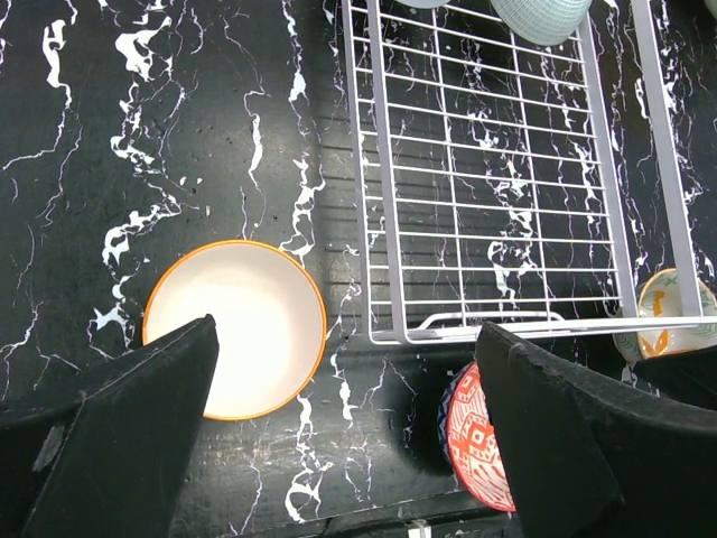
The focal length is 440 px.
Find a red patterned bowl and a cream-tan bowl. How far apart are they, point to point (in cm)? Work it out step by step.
Red patterned bowl: pixel (476, 460), depth: about 35.5 cm
Cream-tan bowl: pixel (262, 297), depth: about 30.6 cm
Gap in the image plane: about 21.2 cm
Depth gap = 35.5 - 30.6 = 4.9 cm
Total distance = sqrt(gap in the image plane^2 + depth gap^2) = sqrt(21.2^2 + 4.9^2) = 21.8 cm
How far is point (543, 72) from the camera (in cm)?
47.4
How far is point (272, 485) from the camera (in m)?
0.31
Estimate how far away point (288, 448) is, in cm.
32.2
